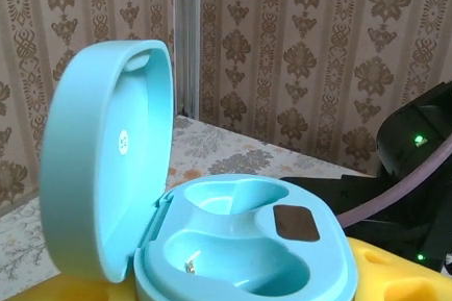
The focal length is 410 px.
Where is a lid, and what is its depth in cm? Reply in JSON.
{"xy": [108, 91], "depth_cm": 6.2}
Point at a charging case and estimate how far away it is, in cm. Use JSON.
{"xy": [240, 260], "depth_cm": 7.7}
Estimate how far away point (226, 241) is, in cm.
7.8
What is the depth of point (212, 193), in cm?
10.2
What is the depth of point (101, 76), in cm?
6.3
